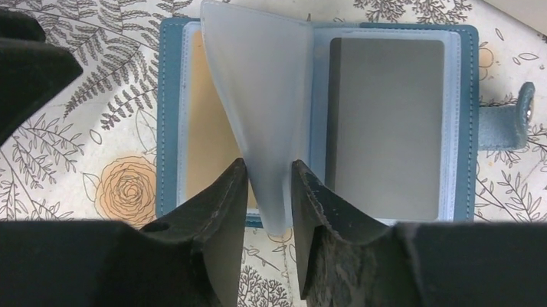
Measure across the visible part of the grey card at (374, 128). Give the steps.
Real span ≈ 5.5 cm
Edge pixels: (328, 126), (441, 131)
Span in pixels = √((441 - 328)² + (131 - 126)²) = 113 px
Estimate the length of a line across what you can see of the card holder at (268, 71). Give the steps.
Real span ≈ 18.2 cm
Edge pixels: (160, 109), (523, 144)
Span in pixels = √((523 - 160)² + (144 - 109)²) = 365 px
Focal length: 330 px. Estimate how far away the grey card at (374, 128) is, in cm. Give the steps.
Distance from the camera = focal length · real span / span in pixels = 330 · 5.5 / 113 = 16.1 cm
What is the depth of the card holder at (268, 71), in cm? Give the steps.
Distance from the camera = focal length · real span / span in pixels = 330 · 18.2 / 365 = 16.5 cm
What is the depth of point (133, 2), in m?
0.173
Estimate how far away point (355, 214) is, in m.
0.085
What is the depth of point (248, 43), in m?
0.158
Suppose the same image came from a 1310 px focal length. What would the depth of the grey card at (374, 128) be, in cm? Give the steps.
Distance from the camera = focal length · real span / span in pixels = 1310 · 5.5 / 113 = 63.8 cm
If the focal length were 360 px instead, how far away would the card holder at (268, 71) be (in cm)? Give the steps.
Distance from the camera = focal length · real span / span in pixels = 360 · 18.2 / 365 = 18.0 cm
